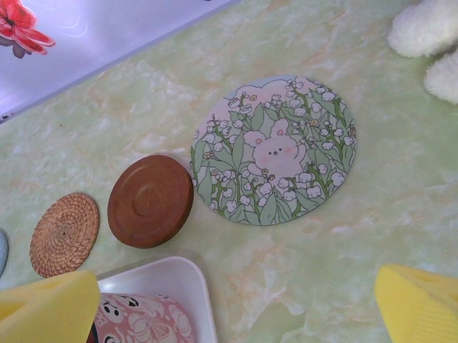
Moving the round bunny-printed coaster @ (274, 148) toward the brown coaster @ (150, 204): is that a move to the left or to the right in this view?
left
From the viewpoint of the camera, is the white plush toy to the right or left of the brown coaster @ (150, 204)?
right
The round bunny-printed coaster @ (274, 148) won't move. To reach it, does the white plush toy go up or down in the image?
down
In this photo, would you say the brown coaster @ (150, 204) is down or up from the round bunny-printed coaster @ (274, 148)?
down
